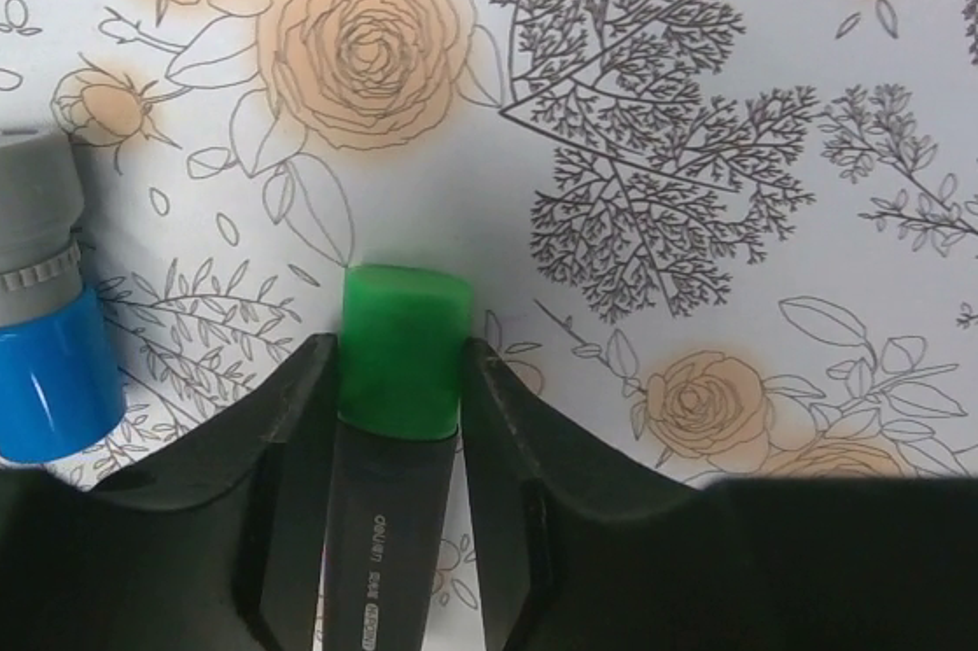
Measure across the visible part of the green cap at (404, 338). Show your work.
Actual span ≈ 3.5 cm
Opposite edges: (397, 439), (410, 268)
Span in pixels = sqrt((410 - 397)^2 + (439 - 268)^2) = 171 px
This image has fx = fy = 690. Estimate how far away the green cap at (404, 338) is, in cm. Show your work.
Distance from the camera = focal length * actual span / span in pixels = 690 * 3.5 / 171 = 14.1 cm
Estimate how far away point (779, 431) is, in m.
0.152
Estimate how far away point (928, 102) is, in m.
0.127
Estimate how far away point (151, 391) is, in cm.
16.1
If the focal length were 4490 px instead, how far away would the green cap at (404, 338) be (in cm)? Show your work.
Distance from the camera = focal length * actual span / span in pixels = 4490 * 3.5 / 171 = 91.9 cm
